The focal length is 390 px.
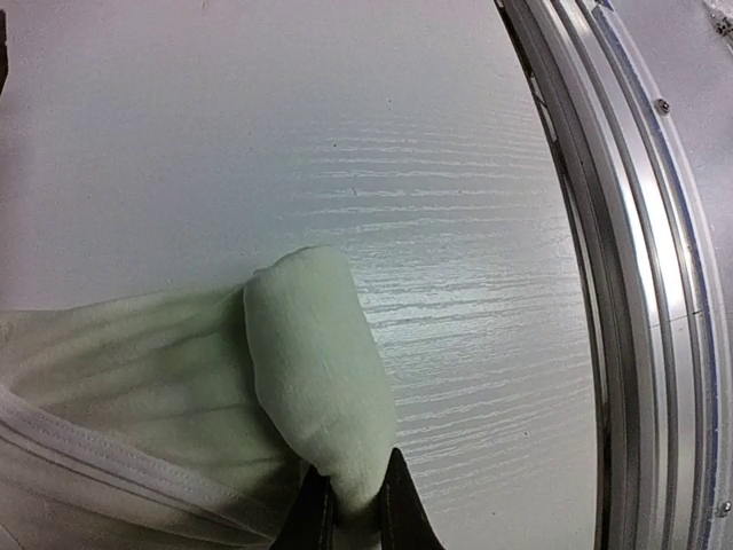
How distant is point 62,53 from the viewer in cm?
10.6

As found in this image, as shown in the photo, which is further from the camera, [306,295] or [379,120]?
[379,120]

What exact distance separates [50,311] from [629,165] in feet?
0.784

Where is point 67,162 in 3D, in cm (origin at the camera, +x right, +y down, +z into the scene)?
(-9.4, -3.4, 10.0)

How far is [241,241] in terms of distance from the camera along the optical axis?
0.362ft

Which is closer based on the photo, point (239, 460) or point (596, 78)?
point (239, 460)

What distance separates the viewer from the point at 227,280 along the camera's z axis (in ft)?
0.350

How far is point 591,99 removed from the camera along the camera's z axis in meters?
0.158

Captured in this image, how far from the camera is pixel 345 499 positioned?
0.247 feet

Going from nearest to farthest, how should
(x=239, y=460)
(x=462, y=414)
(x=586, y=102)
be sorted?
1. (x=239, y=460)
2. (x=462, y=414)
3. (x=586, y=102)

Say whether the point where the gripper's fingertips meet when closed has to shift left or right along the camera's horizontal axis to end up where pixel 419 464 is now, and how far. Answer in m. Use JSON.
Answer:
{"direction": "right", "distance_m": 0.020}

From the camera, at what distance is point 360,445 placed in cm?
8.0

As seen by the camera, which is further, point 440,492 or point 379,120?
point 379,120

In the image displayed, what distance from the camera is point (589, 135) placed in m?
0.157

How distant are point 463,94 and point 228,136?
0.095 m

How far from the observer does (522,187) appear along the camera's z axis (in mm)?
143

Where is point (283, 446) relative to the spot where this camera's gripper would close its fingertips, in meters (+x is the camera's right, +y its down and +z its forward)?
(-0.019, -0.004, 0.004)

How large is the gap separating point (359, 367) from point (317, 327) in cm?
1.4

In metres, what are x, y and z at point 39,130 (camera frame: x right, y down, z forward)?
(-0.110, -0.048, 0.099)

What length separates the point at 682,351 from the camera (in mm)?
137

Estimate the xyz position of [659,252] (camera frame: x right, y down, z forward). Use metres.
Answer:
(0.143, -0.007, 0.145)

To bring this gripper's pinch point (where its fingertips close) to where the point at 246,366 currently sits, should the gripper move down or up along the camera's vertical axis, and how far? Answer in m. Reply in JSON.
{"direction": "up", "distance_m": 0.026}

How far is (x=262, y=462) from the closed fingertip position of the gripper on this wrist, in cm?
2.5

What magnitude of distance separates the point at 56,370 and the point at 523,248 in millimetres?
161

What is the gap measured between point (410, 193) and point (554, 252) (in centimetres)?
6.4

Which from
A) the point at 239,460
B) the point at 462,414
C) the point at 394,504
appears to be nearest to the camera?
the point at 394,504

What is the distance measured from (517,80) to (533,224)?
0.074m
